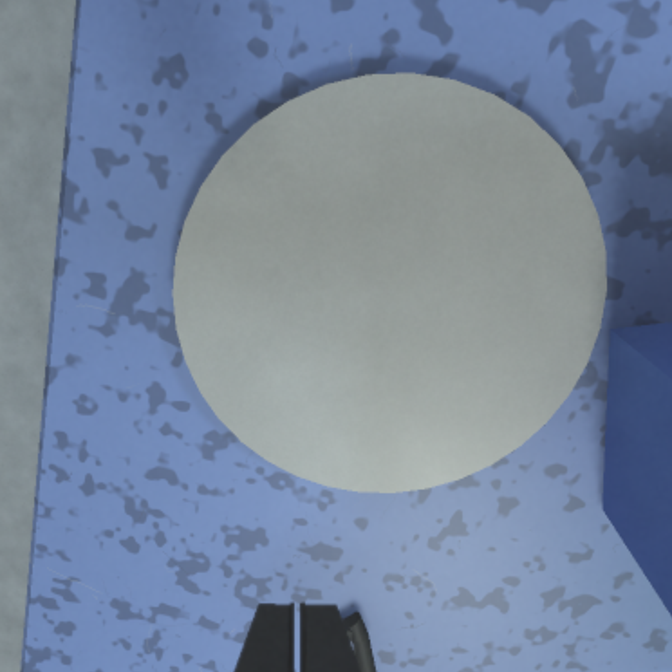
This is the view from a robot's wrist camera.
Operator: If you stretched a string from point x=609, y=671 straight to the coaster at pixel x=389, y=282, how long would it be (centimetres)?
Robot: 14.2 centimetres
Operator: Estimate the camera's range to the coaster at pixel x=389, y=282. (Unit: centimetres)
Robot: 15.7 centimetres
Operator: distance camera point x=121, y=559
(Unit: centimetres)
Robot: 18.8 centimetres
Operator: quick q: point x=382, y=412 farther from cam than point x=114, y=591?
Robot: No
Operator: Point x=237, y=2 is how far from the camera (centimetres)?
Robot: 14.3 centimetres
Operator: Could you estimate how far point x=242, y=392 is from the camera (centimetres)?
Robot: 16.6 centimetres
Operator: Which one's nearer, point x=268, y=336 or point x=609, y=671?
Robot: Point x=268, y=336
